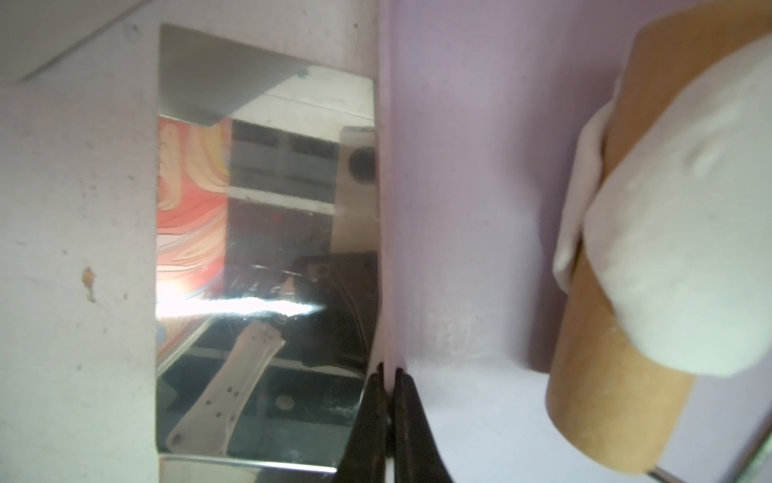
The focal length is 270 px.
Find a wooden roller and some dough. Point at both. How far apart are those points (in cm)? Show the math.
Wooden roller: at (615, 398), depth ≈ 7.4 cm
Dough: at (679, 217), depth ≈ 5.3 cm
Offset in the image plane ≈ 4.5 cm
Depth offset = 7.4 - 5.3 = 2.1 cm
Straight-line distance = √(offset in the image plane² + depth offset²) = √(4.5² + 2.1²) = 5.0 cm
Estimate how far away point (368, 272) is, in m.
0.090
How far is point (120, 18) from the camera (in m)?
0.069
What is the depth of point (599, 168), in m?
0.070
